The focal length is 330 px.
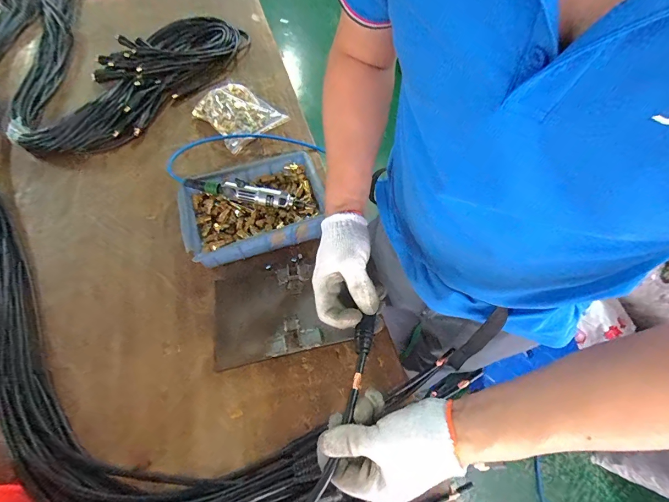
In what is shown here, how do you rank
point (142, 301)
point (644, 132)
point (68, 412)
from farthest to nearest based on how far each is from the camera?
point (142, 301), point (68, 412), point (644, 132)

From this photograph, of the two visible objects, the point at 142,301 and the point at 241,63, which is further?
the point at 241,63

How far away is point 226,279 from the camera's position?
27.91 inches

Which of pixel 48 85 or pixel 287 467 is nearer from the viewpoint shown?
pixel 287 467

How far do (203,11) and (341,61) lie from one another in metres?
1.223

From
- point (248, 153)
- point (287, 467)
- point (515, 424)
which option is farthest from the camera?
point (248, 153)

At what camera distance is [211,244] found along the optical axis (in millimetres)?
708

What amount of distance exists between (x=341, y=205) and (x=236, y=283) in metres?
0.373

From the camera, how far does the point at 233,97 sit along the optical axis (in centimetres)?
94.7

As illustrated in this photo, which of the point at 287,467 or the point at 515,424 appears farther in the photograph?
the point at 287,467

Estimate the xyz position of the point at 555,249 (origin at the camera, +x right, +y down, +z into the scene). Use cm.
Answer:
(19.7, -0.1, 29.9)

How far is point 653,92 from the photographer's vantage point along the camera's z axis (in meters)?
0.173

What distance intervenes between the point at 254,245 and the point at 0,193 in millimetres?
658

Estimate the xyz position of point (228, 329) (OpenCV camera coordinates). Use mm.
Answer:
(-207, 153, 652)

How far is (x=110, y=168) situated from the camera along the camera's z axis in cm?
90.5

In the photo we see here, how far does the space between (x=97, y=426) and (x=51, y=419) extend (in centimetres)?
7.3

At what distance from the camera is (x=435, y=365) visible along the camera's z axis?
23.46 inches

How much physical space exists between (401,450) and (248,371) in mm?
378

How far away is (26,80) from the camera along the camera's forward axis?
1.040m

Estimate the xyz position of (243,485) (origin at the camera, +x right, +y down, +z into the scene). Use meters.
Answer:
(-0.134, 0.348, 0.497)

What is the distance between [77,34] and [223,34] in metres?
0.573

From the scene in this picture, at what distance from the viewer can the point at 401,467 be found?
12.01 inches

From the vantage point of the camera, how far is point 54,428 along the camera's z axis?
55.1 cm
